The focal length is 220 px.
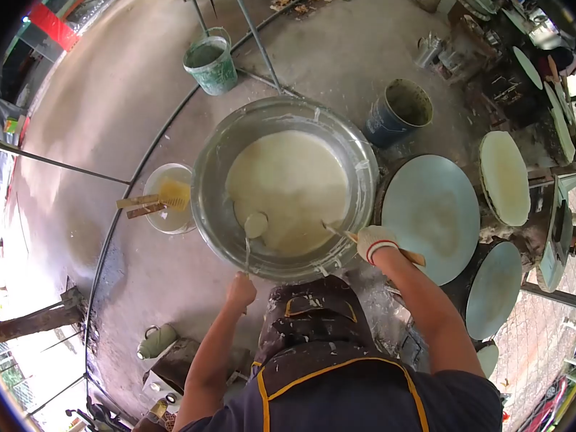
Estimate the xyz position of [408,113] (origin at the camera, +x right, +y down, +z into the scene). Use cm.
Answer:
(83.9, -72.9, 126.5)

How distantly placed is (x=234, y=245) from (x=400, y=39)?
95.01 inches

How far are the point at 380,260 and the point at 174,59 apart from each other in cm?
238.7

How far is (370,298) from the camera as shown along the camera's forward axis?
1351 millimetres

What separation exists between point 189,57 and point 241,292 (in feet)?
5.345

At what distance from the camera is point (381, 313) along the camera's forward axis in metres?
1.370

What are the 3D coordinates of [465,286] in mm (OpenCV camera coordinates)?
(610, 242, 551)

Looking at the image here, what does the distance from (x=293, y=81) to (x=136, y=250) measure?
1672 millimetres

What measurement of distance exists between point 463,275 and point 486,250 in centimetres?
14.5

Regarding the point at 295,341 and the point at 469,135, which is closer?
the point at 295,341

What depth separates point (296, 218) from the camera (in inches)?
30.38

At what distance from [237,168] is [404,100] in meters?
1.140

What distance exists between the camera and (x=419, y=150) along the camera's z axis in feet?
4.809

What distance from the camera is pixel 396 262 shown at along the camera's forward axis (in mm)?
395

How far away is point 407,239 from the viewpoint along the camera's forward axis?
544 millimetres

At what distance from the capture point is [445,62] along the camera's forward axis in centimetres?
121.0

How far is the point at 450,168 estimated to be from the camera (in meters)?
0.524

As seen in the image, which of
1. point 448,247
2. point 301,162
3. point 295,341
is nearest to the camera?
point 295,341

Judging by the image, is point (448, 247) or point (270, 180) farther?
point (270, 180)

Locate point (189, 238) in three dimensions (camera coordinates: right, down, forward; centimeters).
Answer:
(-65.5, 14.8, 136.2)

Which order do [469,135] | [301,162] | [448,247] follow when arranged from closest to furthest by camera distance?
[448,247]
[301,162]
[469,135]

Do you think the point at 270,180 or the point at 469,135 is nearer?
the point at 270,180

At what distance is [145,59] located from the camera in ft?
4.971
